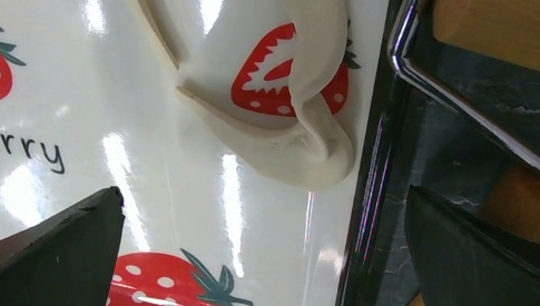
What's the depth to the rolled dough sheet at pixel (288, 7)?
Looks like 12.3 cm.
Pick the farther one: the spot at (388, 96) or the spot at (241, 110).
I'd go with the spot at (241, 110).
Tell me the distance between the camera and the spot at (424, 60).
Its depth is about 12.9 cm.
So is the spot at (225, 58) further from the camera than 20 cm, would you say?
No.
From the camera, how far is the spot at (69, 68)?
Roughly 16.2 cm.
What is the direct line distance between the spot at (424, 60) and the rolled dough sheet at pixel (288, 7)?
Roughly 3.9 cm in a straight line.
